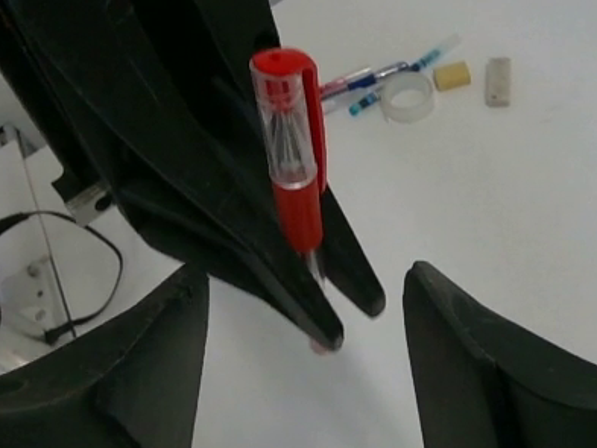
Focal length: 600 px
the spot at <456, 157> further from lens than the spot at <304, 397>
Write 1 for yes and 0 for no.
Answer: 1
What's the extra depth of the spot at <249, 207> beyond the spot at <91, 18>?
Answer: 28 mm
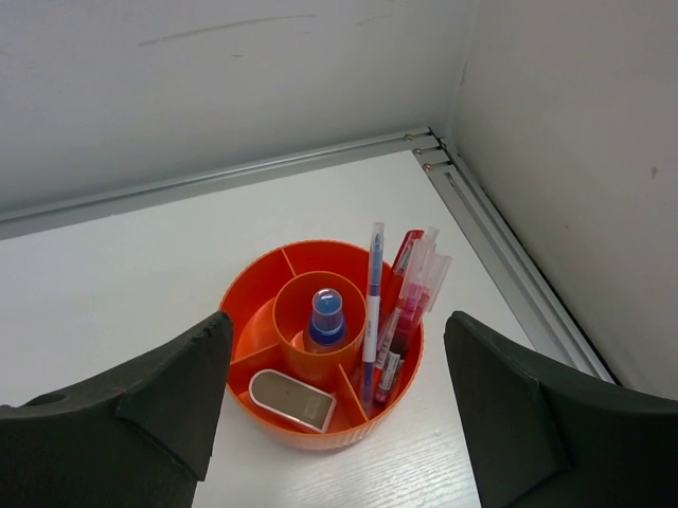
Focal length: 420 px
the spot at <210, 274> further from lens than the spot at <406, 166>
Write 1 for yes and 0 for no.
Answer: 0
What's the extra depth of the spot at <353, 137> beyond the spot at <577, 188>?
Answer: 142 mm
